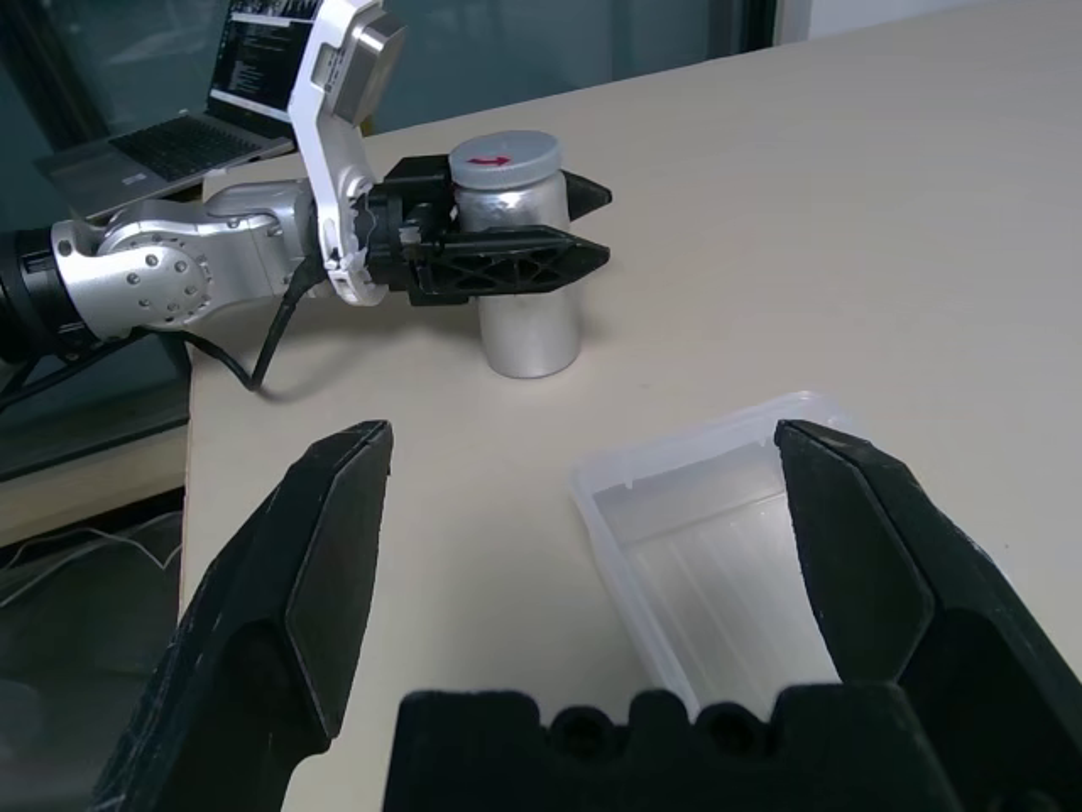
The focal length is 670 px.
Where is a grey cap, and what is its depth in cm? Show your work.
Position in the image: (509, 159)
Opposite edges: (450, 159), (560, 159)
Apparent size = 560 - 450 = 110 px
True size ≈ 4.8 cm
Depth = focal length · true size / apparent size = 670 · 4.8 / 110 = 29.2 cm
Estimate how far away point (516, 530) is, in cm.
26.2
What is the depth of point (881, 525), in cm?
8.9
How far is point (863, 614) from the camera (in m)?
0.092
